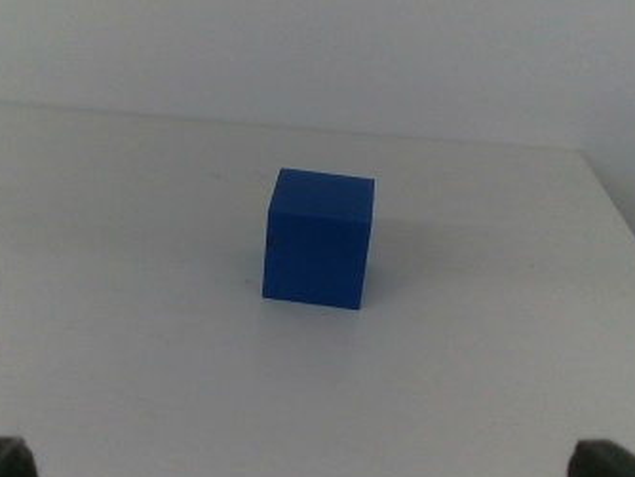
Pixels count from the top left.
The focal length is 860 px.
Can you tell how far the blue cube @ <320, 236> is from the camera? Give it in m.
0.421 m.

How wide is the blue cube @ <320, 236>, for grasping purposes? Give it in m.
0.049 m.

